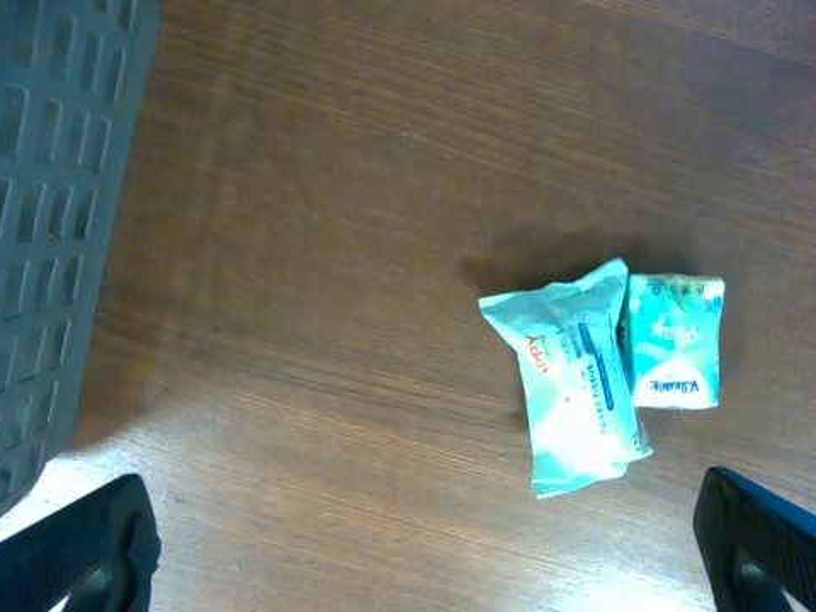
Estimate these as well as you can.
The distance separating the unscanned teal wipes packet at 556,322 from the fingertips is 226 mm.
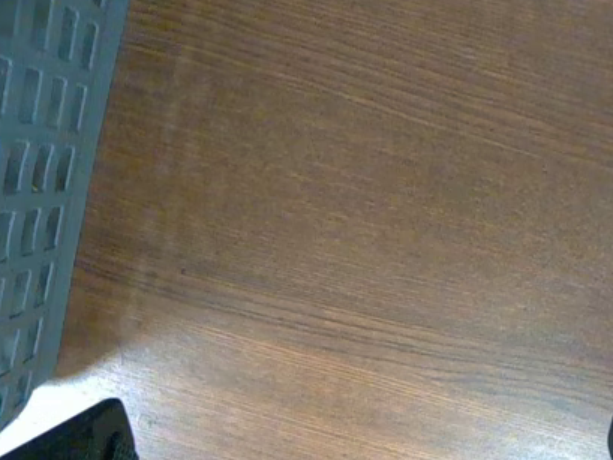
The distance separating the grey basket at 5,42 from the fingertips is 247 mm.
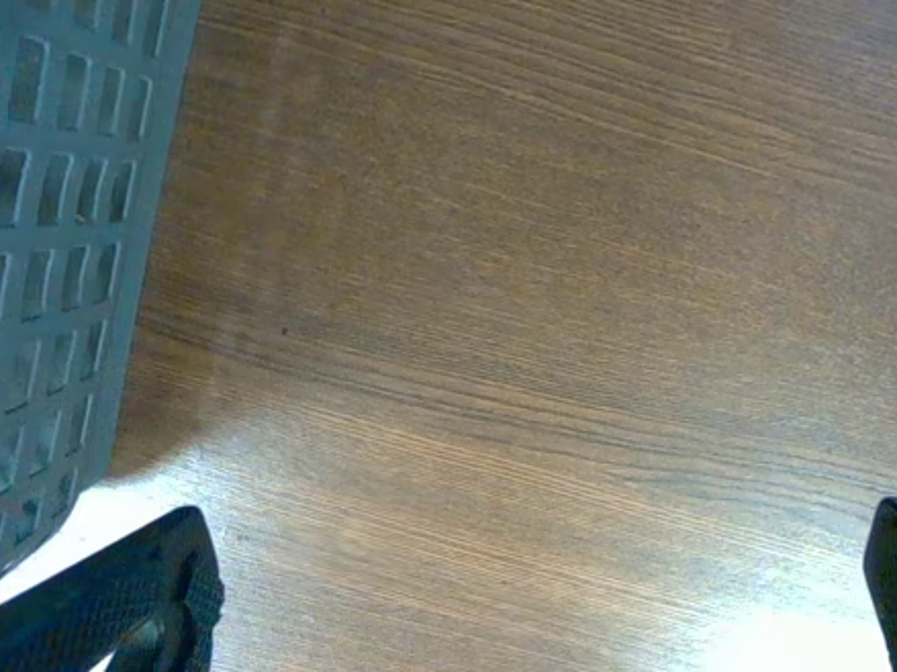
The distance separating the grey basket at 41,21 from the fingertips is 248 mm.
